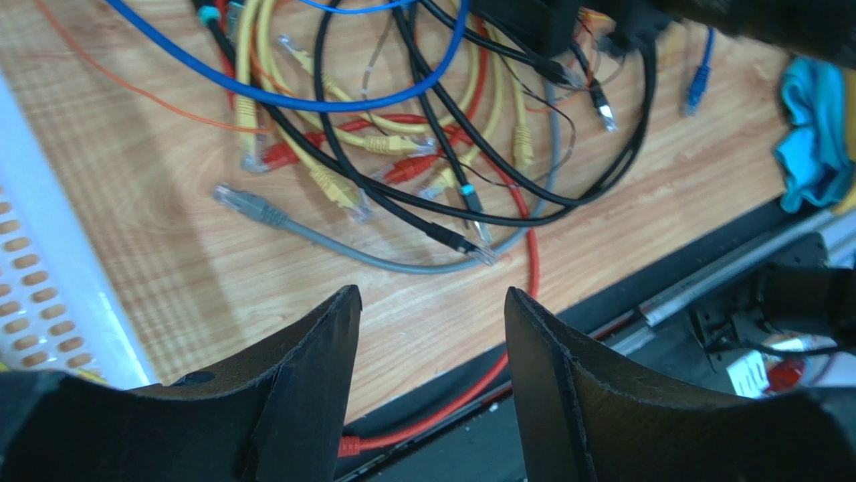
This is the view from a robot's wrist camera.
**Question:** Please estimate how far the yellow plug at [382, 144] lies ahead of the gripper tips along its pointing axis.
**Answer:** 14.3 centimetres more.

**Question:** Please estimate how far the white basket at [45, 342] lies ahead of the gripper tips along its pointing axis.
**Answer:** 2.1 centimetres more.

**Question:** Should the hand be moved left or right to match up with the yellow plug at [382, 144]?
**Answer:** Left, that's it.

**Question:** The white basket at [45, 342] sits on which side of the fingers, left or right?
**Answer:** That's left.

